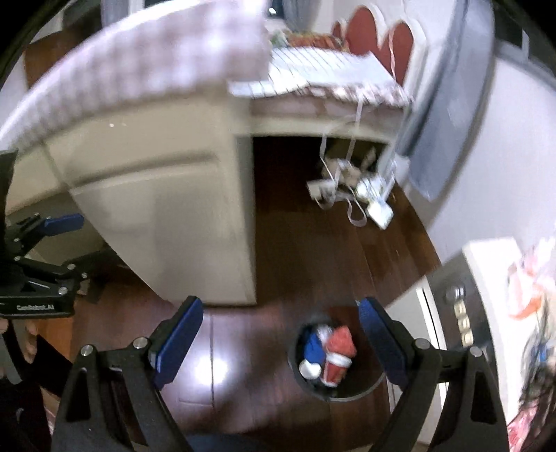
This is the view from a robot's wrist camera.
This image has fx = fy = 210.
Estimate how far from the lens the black round trash bin at (344, 396) is.
The distance from the camera to the black round trash bin at (344, 396) is 33.3 cm.

Estimate how far from the lens the red-and-white paper cup at (335, 369) is.
The distance from the camera to the red-and-white paper cup at (335, 369) is 46.7 cm.

Estimate how far from the lens the crumpled red bag at (342, 339) is.
The distance from the camera to the crumpled red bag at (342, 339) is 54.0 cm.

Estimate how far from the lens pixel (430, 305) is.
The distance from the camera to pixel (430, 305) is 39.6 cm.

Estimate how far from the lens the white cap at (310, 370) is.
The distance from the camera to the white cap at (310, 370) is 45.4 cm.

Estimate how far from the lens pixel (274, 123) is.
The distance from the camera to pixel (274, 123) is 83.3 cm.

